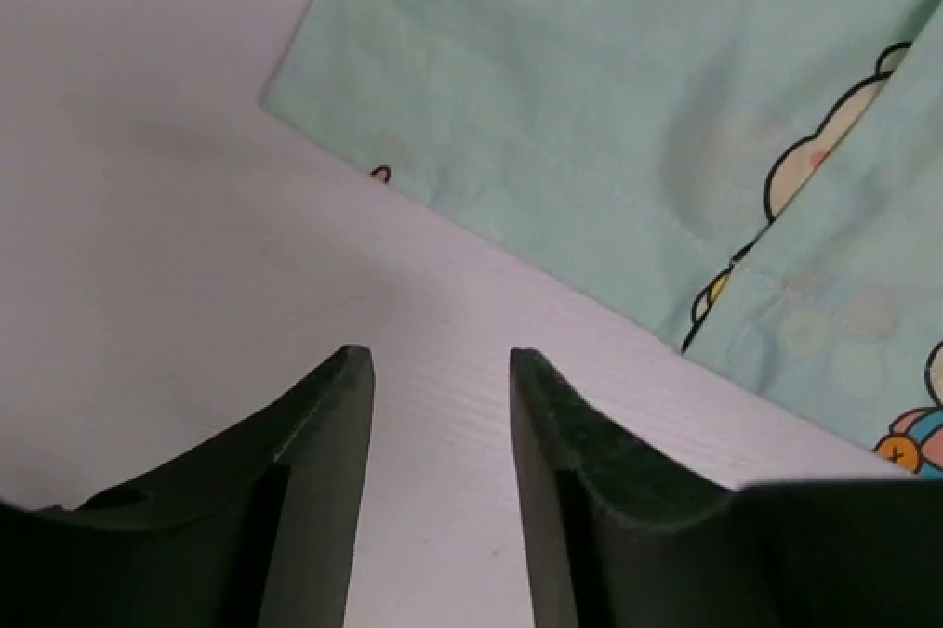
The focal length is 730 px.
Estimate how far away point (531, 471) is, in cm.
10.5
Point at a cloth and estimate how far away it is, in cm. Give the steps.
Pixel: (601, 39)
Opposite edges: (290, 122), (939, 136)
Span in the image = sqrt((939 - 290)**2 + (136 - 122)**2) = 649 px
Real span ~ 16.3 cm
Distance from the camera = focal length * real span / span in the image = 730 * 16.3 / 649 = 18.3 cm
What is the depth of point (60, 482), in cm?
21.9
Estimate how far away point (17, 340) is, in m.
0.20
